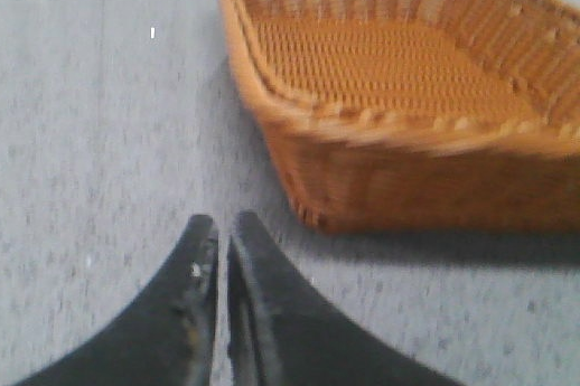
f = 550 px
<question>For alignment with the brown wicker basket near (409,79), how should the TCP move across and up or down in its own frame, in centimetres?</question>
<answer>right: 13.1 cm; down: 3.4 cm</answer>
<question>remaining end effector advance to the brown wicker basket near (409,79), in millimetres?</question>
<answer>264 mm</answer>
